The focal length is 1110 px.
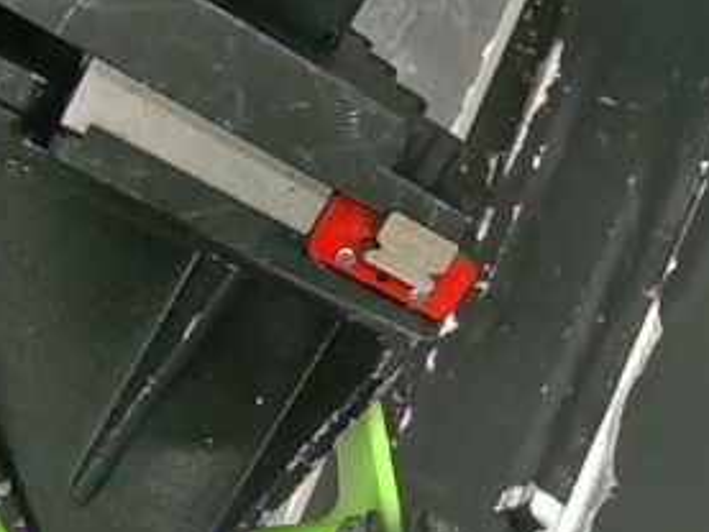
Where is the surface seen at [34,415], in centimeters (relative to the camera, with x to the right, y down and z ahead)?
(-4.2, 2.0, 14.9)

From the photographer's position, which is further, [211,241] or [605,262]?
[605,262]

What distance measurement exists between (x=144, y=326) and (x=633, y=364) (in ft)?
0.730

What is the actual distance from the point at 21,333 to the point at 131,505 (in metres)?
0.031

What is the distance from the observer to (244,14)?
0.383 feet

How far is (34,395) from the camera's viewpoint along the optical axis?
147 millimetres

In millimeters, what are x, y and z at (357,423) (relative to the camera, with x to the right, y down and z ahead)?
(0, 22, 150)

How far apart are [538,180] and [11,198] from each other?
240 millimetres

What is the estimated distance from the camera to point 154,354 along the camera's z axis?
0.147m

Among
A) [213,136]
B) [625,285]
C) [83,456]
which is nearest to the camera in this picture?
[213,136]

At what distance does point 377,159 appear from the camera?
0.120 m

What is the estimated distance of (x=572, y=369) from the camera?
1.126 ft

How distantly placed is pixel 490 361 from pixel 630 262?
5.4 centimetres

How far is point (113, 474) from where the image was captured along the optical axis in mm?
155

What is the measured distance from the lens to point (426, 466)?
1.157 feet

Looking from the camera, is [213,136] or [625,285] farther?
[625,285]

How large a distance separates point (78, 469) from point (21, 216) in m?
0.038

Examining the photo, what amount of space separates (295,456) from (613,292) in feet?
0.697

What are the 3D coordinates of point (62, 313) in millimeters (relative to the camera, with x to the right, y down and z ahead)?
(-37, 6, 143)

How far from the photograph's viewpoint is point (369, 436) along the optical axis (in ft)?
0.486

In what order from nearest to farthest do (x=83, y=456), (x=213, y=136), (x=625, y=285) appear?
(x=213, y=136) → (x=83, y=456) → (x=625, y=285)

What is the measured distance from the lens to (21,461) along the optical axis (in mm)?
152
